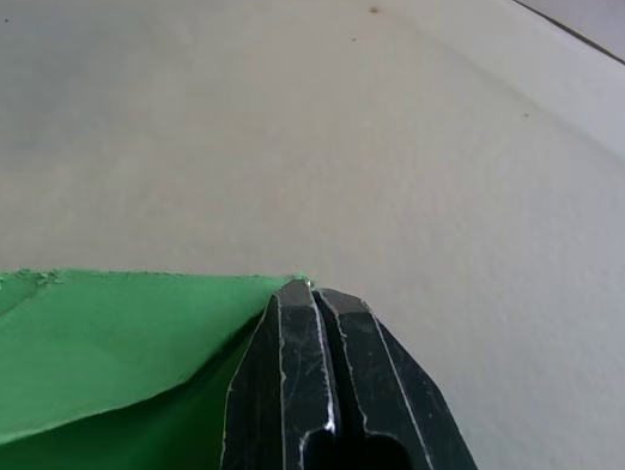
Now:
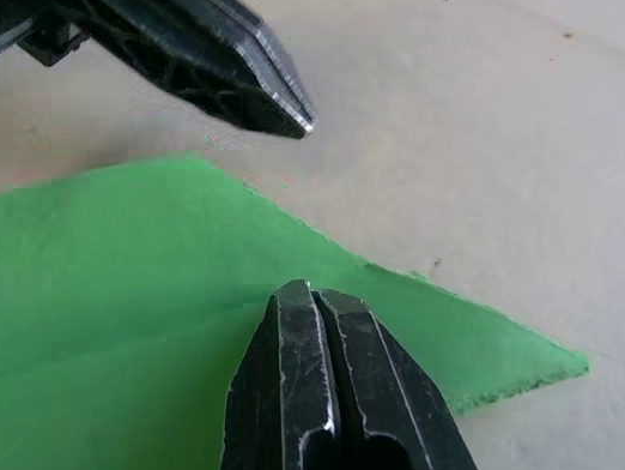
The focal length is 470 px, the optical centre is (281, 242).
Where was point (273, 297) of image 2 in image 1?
on the gripper
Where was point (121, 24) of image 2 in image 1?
out of view
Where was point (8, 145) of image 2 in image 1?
out of view
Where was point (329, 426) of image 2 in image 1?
on the gripper
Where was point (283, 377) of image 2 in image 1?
on the gripper
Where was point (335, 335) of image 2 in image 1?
on the gripper
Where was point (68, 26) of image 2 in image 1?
out of view
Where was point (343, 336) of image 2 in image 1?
on the gripper
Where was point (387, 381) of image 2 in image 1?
on the gripper
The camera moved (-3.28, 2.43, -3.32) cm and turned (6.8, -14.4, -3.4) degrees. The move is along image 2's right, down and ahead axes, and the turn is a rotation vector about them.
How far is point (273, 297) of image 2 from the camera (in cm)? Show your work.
In image 1: it moves with the camera, so can't triangulate
Depth: about 8.5 cm
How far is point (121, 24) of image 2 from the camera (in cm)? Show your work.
In image 1: out of view, so can't triangulate
Depth: about 11.2 cm
